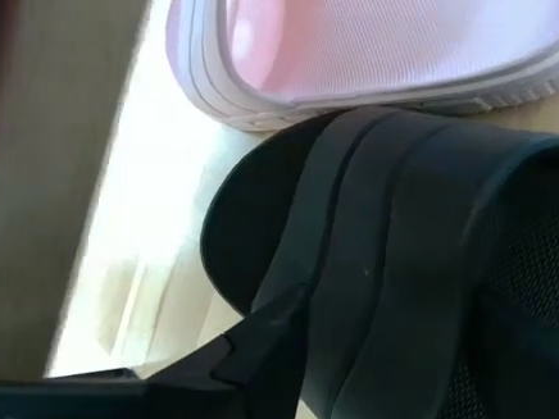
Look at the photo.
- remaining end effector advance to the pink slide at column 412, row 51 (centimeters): 10.7
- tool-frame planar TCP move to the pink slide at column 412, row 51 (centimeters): right by 2.3, up by 6.9
